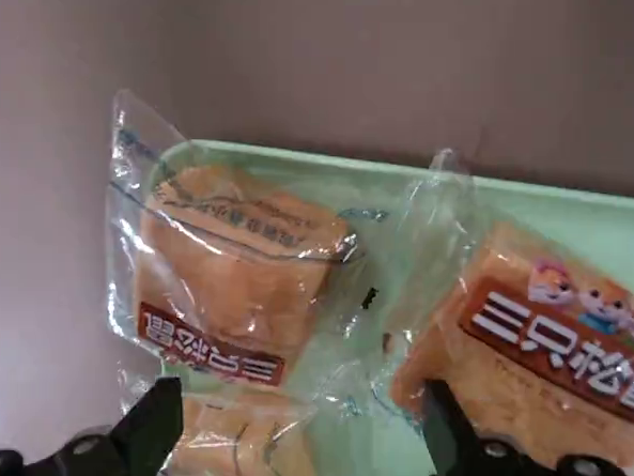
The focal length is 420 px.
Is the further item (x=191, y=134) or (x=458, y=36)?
(x=191, y=134)

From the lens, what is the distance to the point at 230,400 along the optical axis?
20.1 centimetres

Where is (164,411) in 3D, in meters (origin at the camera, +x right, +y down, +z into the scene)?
(-0.047, 0.053, 0.125)

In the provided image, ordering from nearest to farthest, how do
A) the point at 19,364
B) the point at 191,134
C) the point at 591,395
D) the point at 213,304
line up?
the point at 591,395, the point at 213,304, the point at 191,134, the point at 19,364

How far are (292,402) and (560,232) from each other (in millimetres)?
147

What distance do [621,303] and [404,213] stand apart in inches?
3.14

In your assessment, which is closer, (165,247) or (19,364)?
(165,247)

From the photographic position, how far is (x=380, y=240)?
0.580 ft

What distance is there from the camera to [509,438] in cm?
13.3

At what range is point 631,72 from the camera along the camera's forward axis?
0.13m

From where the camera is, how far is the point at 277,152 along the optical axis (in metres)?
0.17

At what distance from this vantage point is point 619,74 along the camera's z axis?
0.433 feet

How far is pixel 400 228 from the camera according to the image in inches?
6.77

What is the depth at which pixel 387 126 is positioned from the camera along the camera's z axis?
0.16 meters

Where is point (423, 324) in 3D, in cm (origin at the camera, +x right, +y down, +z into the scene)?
(3.9, 3.1, 14.7)

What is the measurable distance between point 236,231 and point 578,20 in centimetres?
13.4

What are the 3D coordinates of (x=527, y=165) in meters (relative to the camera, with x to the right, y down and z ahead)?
(0.077, -0.026, 0.149)

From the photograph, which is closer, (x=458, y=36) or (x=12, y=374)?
(x=458, y=36)

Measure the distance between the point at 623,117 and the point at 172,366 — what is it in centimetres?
23.7

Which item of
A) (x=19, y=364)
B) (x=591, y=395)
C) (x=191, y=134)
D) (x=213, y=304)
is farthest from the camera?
(x=19, y=364)

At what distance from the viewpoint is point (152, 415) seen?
0.12m

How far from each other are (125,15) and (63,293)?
0.17 m

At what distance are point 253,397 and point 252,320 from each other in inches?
2.59
